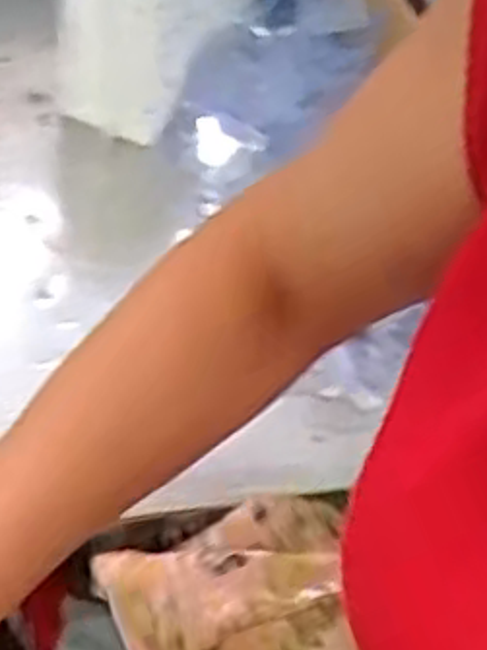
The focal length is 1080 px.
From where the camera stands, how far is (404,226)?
17.21 inches

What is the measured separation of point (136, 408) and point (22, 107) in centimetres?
51.6

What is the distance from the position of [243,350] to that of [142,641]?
0.245 meters

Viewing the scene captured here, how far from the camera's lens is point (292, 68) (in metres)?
0.837

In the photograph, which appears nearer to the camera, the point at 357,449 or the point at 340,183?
the point at 340,183

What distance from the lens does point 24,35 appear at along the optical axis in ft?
3.061

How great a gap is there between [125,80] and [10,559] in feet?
1.640

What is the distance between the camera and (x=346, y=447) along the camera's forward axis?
68.7cm

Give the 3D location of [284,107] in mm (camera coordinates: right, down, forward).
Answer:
(31, -167, 833)

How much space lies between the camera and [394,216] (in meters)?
0.433

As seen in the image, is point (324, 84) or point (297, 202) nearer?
point (297, 202)

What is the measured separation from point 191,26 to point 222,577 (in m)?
0.421

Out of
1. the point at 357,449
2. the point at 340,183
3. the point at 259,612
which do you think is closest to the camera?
the point at 340,183

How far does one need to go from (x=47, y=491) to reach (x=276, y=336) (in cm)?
11.3

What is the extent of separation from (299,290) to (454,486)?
19.0 centimetres

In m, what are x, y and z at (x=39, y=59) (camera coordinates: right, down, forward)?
(-0.175, -0.228, 0.916)

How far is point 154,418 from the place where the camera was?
1.430ft

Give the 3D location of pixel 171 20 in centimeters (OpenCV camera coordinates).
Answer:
(-5.3, -22.7, 79.9)

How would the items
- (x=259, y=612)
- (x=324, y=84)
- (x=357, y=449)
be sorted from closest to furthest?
(x=259, y=612), (x=357, y=449), (x=324, y=84)

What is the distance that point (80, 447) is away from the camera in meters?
0.427

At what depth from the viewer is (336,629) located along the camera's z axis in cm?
59.6

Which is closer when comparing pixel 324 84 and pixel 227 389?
pixel 227 389

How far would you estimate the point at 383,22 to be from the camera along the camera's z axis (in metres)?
0.872
